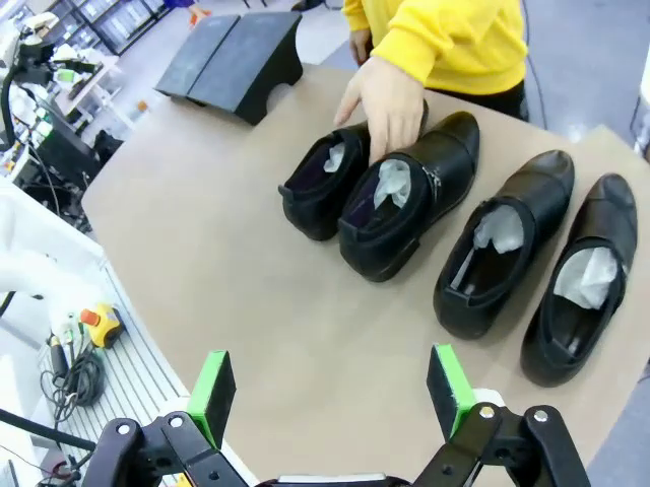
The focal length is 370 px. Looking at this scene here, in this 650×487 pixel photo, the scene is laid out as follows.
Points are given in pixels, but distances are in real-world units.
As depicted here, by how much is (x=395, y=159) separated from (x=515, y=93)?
55.4cm

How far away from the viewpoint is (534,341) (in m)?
0.274

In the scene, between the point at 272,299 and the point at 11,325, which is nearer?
the point at 272,299

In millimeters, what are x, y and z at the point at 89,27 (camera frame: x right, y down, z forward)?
(-3655, -3465, 4124)

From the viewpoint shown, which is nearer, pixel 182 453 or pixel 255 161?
pixel 182 453

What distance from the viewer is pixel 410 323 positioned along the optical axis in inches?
15.93

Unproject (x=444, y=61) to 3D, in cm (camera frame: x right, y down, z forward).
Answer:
(23.9, -37.8, 64.3)

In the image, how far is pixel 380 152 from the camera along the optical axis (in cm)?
43.6

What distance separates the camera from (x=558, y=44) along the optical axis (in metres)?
1.607

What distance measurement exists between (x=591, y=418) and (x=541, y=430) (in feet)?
1.032

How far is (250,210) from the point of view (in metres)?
0.584

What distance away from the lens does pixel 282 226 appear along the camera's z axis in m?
0.541

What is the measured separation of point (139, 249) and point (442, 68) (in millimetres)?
713

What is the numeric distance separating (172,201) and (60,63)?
386 mm

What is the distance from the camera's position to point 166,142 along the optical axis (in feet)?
2.659

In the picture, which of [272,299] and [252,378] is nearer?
[252,378]

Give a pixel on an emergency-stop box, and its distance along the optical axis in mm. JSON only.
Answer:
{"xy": [103, 327], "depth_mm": 739}

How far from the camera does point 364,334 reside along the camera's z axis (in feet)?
1.378
